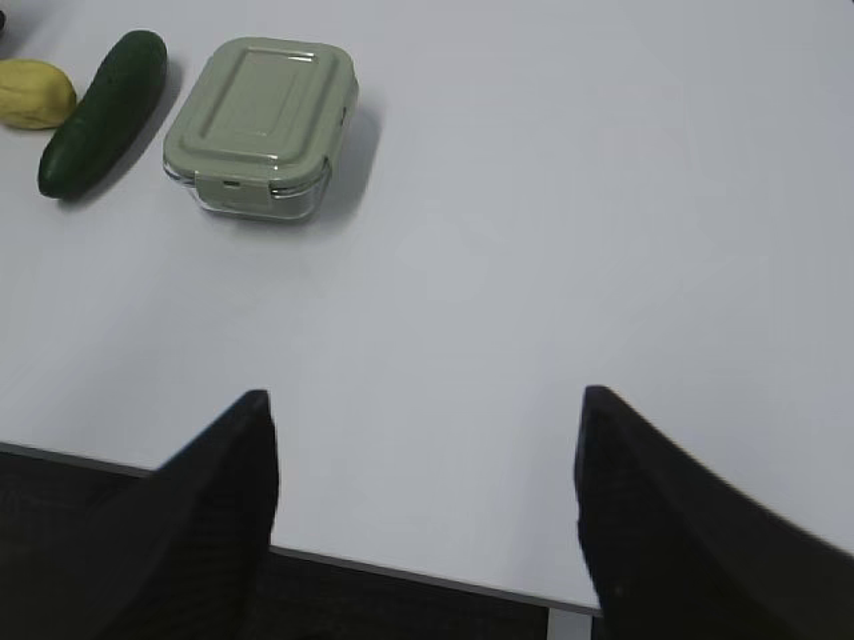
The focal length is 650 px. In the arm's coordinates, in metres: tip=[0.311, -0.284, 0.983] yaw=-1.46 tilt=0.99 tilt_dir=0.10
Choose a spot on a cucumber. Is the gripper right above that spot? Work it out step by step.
Cucumber: pixel (116, 106)
Spot straight below the gripper: (410, 603)
Error right in the picture ≈ -0.204 m
Error up in the picture ≈ 0.319 m
Picture right, in the arm's axes = (cos(yaw), sin(yaw)) = (cos(-1.46), sin(-1.46)) = (0.111, -0.994)
Picture up, in the arm's axes = (-sin(yaw), cos(yaw)) = (0.994, 0.111)
Move = error right × picture right + error up × picture up = -0.204 × (0.111, -0.994) + 0.319 × (0.994, 0.111) = (0.294, 0.238) m
Target = tip + move = (0.311, -0.284) + (0.294, 0.238) = (0.605, -0.046) m
Distance to move = √(0.294² + 0.238²) = 0.378 m
Lined up (within 0.02 m)? 0.378 ≥ 0.02, so no
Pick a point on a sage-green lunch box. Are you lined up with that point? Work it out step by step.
Sage-green lunch box: pixel (256, 134)
Spot straight below the gripper: (410, 603)
Error right in the picture ≈ -0.096 m
Error up in the picture ≈ 0.263 m
Picture right, in the arm's axes = (cos(yaw), sin(yaw)) = (cos(-1.46), sin(-1.46)) = (0.111, -0.994)
Picture up, in the arm's axes = (-sin(yaw), cos(yaw)) = (0.994, 0.111)
Move = error right × picture right + error up × picture up = -0.096 × (0.111, -0.994) + 0.263 × (0.994, 0.111) = (0.251, 0.125) m
Target = tip + move = (0.311, -0.284) + (0.251, 0.125) = (0.562, -0.159) m
Distance to move = √(0.251² + 0.125²) = 0.280 m
Lined up (within 0.02 m)? 0.280 ≥ 0.02, so no
